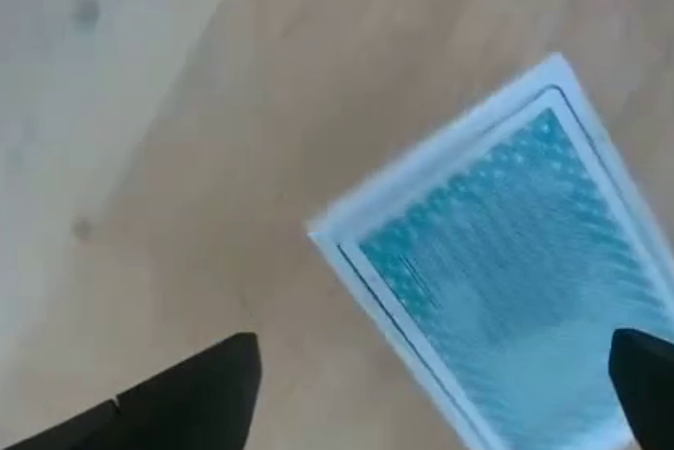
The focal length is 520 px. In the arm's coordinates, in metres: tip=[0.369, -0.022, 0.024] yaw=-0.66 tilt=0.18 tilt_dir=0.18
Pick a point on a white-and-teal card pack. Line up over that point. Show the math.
White-and-teal card pack: at (518, 276)
Where the gripper would land: (415, 319)
Gap right in the picture ≈ 0.025 m
Gap up in the picture ≈ 0.010 m
Picture right, in the arm's axes = (cos(yaw), sin(yaw)) = (cos(-0.66), sin(-0.66)) = (0.790, -0.613)
Picture up, in the arm's axes = (-sin(yaw), cos(yaw)) = (0.613, 0.790)
Move = gap right × picture right + gap up × picture up = 0.025 × (0.790, -0.613) + 0.010 × (0.613, 0.790) = (0.026, -0.007) m
Goal = tip + move = (0.369, -0.022) + (0.026, -0.007) = (0.395, -0.029) m
Length of the move = √(0.026² + (-0.007)²) = 0.027 m
Lined up to begin with (within 0.02 m)? 0.027 ≥ 0.02, so no
